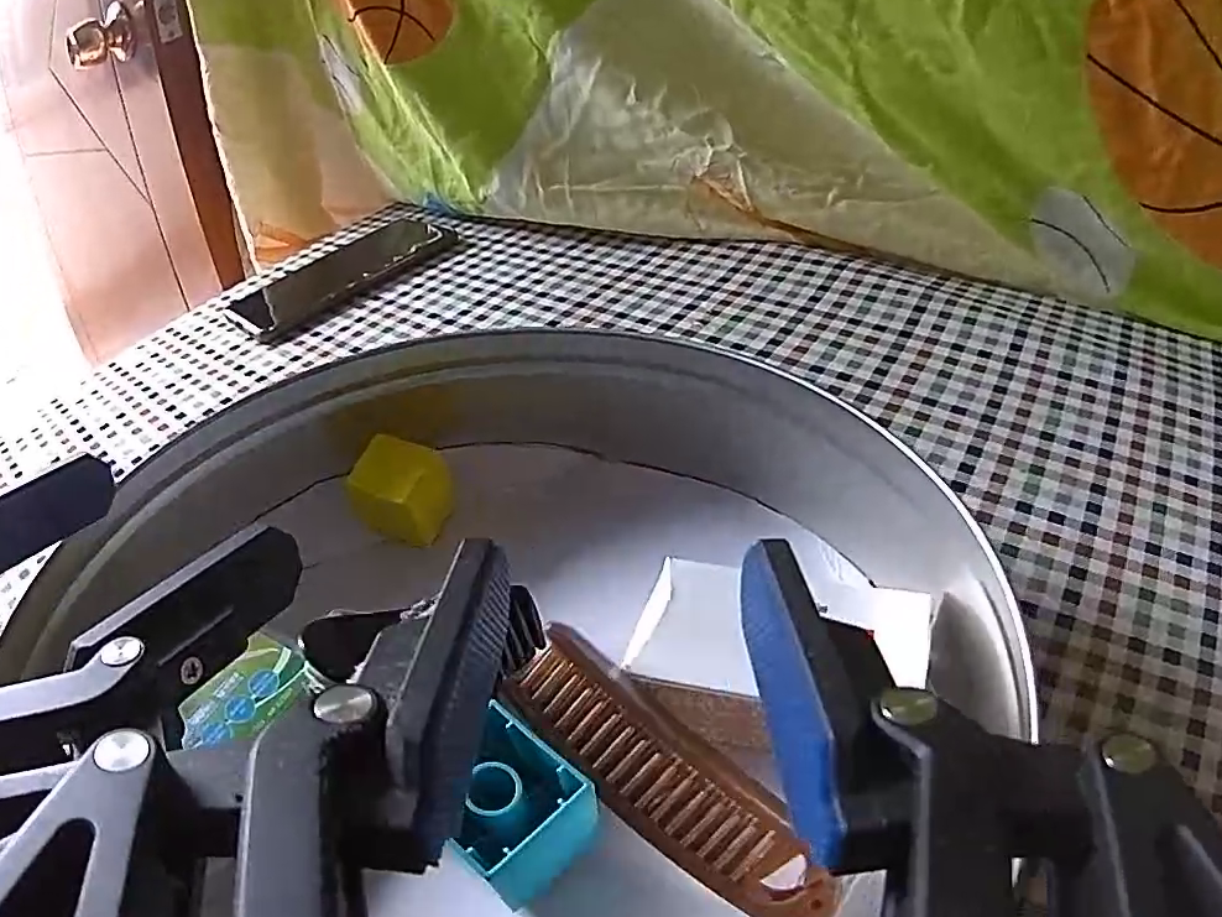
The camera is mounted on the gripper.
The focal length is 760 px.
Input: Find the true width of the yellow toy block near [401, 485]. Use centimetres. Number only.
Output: 3.8
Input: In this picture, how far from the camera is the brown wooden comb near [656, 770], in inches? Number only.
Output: 6.5
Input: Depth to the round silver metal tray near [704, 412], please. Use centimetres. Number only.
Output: 25.6
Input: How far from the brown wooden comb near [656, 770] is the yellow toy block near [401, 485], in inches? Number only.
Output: 5.2
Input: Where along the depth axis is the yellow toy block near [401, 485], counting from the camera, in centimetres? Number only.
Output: 25.0
